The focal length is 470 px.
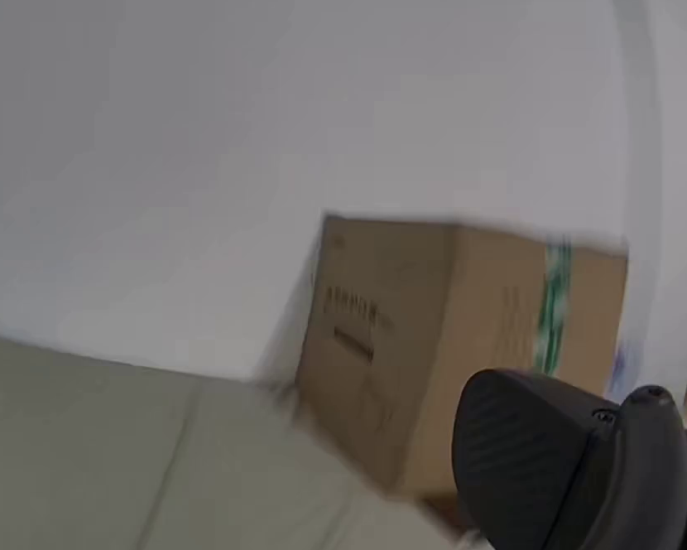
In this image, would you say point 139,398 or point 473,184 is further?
point 473,184

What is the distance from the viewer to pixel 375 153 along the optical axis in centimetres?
138.3

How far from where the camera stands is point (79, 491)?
586mm

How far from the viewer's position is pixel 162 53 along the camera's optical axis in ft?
3.568

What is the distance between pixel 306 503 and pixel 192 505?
22.9cm

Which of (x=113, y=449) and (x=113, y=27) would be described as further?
(x=113, y=27)

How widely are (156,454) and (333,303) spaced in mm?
569

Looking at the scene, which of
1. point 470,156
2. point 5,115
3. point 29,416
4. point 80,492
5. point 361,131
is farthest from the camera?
point 470,156

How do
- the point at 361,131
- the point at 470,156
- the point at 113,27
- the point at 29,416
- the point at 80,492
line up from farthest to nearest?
the point at 470,156 > the point at 361,131 > the point at 113,27 > the point at 29,416 > the point at 80,492

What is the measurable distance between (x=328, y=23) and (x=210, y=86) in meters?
0.424

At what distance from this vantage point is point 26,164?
3.205 ft

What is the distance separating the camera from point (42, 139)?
986 millimetres

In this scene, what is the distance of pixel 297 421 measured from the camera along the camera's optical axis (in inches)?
47.05

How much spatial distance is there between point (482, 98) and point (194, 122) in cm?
99.0

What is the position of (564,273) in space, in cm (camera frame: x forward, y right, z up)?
(93.6, 46.0, -2.0)

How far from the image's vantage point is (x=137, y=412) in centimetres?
95.6

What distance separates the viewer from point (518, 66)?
1602 mm

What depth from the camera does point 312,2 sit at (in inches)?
49.17

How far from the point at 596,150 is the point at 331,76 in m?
1.242

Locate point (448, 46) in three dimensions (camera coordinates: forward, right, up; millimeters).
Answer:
(1462, 392, 729)

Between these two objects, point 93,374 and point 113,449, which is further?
point 93,374

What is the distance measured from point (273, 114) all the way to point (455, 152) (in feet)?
2.052

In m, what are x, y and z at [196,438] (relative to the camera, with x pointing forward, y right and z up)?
(0.945, -0.285, -0.358)
